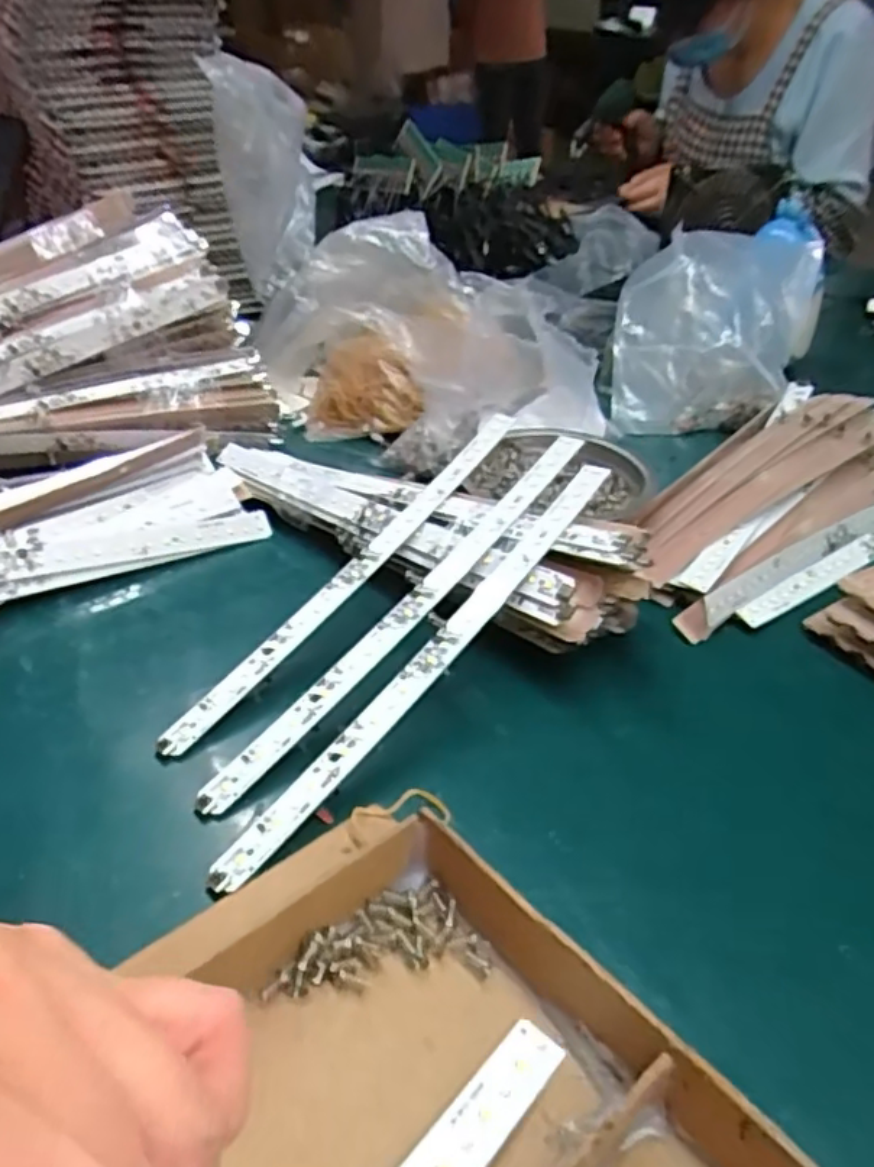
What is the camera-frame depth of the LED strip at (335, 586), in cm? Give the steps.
Edges: (160, 757), (512, 418)
Physical size across the line of sight ≈ 26.3 cm
Apparent size = √((512 - 160)² + (757 - 418)²) = 489 px
Focal length ≈ 810 px
Depth = focal length · physical size / apparent size = 810 · 26.3 / 489 = 43.6 cm
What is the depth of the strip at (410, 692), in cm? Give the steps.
Edges: (606, 472), (212, 893)
Physical size across the line of sight ≈ 27.0 cm
Apparent size = √((606 - 212)² + (893 - 472)²) = 577 px
Depth = focal length · physical size / apparent size = 810 · 27.0 / 577 = 37.9 cm
